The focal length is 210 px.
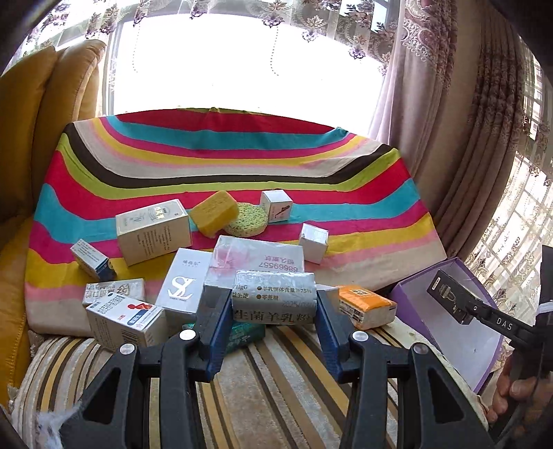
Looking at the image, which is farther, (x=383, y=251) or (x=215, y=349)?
(x=383, y=251)

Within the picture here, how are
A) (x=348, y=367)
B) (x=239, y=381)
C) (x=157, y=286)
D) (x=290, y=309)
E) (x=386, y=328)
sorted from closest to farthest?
(x=348, y=367)
(x=290, y=309)
(x=239, y=381)
(x=386, y=328)
(x=157, y=286)

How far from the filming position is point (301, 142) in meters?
0.691

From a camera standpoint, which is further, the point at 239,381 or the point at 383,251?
the point at 383,251

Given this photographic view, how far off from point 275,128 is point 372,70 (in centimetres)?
50.4

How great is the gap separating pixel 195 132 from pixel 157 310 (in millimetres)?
576

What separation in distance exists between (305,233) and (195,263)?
15.1 centimetres

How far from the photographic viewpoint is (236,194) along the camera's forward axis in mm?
418

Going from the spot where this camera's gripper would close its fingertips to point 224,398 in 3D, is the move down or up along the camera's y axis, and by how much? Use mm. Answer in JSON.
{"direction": "down", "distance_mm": 78}

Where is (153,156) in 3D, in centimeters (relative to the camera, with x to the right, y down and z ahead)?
(-32.1, -22.2, 47.9)

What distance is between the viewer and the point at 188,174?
466mm

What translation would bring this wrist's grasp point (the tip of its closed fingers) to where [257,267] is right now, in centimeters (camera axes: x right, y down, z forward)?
(-1.3, -0.9, 5.9)

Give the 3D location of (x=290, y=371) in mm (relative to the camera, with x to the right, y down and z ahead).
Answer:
(14, 105, 144)

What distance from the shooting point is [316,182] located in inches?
21.92

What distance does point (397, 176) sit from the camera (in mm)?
506

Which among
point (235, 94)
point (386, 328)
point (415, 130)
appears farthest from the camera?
point (235, 94)

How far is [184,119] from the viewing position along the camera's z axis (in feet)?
1.764

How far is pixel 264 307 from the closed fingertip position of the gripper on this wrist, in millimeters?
27

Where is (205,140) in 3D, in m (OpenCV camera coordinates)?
(-0.205, -0.300, 0.578)

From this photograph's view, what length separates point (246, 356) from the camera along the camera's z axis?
161 millimetres

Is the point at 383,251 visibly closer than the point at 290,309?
No

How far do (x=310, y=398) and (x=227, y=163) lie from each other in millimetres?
563

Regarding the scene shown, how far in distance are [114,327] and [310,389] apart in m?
0.159

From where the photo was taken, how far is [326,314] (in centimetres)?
9.0

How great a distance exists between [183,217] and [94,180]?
10.94 inches

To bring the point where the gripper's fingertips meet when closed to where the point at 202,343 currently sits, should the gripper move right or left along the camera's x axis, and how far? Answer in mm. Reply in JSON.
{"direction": "left", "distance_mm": 26}

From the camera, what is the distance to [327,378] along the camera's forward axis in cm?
13.6
